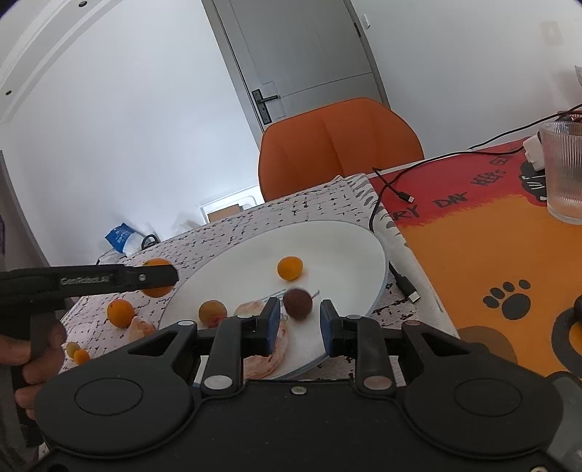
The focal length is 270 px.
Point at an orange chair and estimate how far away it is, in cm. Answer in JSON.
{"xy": [338, 145], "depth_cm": 77.1}
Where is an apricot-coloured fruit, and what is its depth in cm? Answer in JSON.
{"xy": [213, 311], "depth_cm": 22.7}
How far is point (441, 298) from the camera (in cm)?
19.1
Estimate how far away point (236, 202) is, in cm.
178.9
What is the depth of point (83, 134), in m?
1.522
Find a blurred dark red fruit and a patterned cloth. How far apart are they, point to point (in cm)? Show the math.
Blurred dark red fruit: at (297, 304), depth ≈ 19.3 cm
Patterned cloth: at (327, 203), depth ≈ 42.7 cm
Gap across the image ≈ 11.4 cm
Depth gap = 42.7 - 19.3 = 23.4 cm
Distance = √(gap across the image² + depth gap²) = √(11.4² + 23.4²) = 26.0 cm
